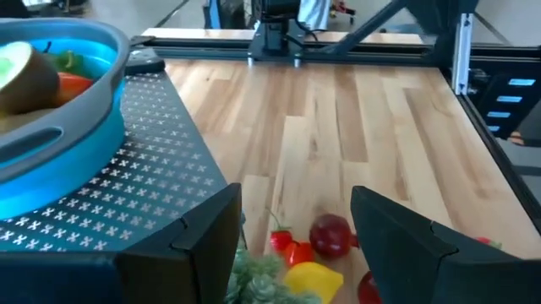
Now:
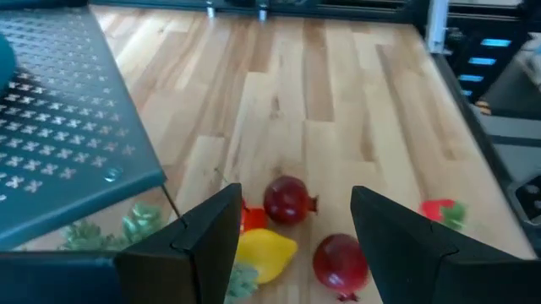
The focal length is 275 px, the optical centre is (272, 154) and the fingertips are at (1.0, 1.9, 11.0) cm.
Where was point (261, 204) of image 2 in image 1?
[307, 239]
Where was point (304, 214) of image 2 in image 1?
[348, 249]
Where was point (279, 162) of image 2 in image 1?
[320, 201]
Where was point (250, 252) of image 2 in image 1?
[301, 283]
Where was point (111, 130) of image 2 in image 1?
[193, 166]
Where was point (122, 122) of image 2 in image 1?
[200, 160]
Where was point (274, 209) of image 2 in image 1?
[320, 243]
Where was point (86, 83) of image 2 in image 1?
[169, 129]
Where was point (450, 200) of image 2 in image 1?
[487, 240]
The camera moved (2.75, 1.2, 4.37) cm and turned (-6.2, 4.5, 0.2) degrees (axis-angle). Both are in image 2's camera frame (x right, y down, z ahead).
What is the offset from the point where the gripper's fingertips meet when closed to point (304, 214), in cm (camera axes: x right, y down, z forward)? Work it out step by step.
In image 1: (348, 249)
Lens distortion: small
Without the rotation = (348, 249) rotated by (6.2, -4.5, -0.2) degrees = (324, 215)
Shift in x = 324 - 304 = 20 px
Pixels from centre = 324 - 272 = 52 px
Depth = (focal length * move right - pixels from centre * move ahead) / shift = (275 * 2.75 - 52 * 4.37) / 20 = (756.25 - 227.24) / 20 = 529.01 / 20 = 26.5 cm
Right of the camera = (x - centre x) * depth / focal length = (304 - 272) * 26.5 / 275 = 3.1 cm
Down from the camera = (y - centre y) * depth / focal length = (214 - 154) * 26.5 / 275 = 5.8 cm
Offset = (right, down, depth) - fingertips = (3.1, 5.8, 26.5) - (1.0, 1.9, 11.0) = (2.1, 3.9, 15.5) cm
Between the fingers? no
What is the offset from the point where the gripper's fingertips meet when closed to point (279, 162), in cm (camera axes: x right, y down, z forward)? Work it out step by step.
In image 1: (320, 201)
Lens distortion: small
Without the rotation = (320, 201) rotated by (6.2, -4.5, -0.2) degrees = (298, 170)
Shift in x = 298 - 279 = 19 px
Pixels from centre = 298 - 272 = 26 px
Depth = (focal length * move right - pixels from centre * move ahead) / shift = (275 * 2.75 - 26 * 4.37) / 19 = (756.25 - 113.62) / 19 = 642.63 / 19 = 33.8 cm
Right of the camera = (x - centre x) * depth / focal length = (279 - 272) * 33.8 / 275 = 0.9 cm
Down from the camera = (y - centre y) * depth / focal length = (162 - 154) * 33.8 / 275 = 1.0 cm
Offset = (right, down, depth) - fingertips = (0.9, 1.0, 33.8) - (1.0, 1.9, 11.0) = (-0.1, -0.9, 22.8) cm
Between the fingers? no
